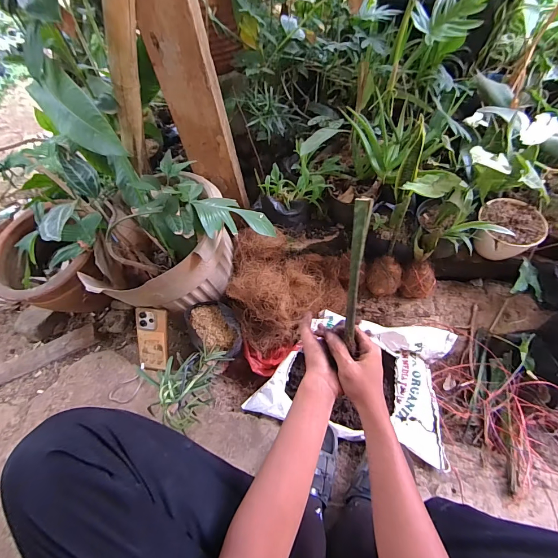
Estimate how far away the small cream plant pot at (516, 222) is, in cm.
81.0
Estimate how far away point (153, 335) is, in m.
0.79
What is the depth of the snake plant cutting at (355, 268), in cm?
46.0
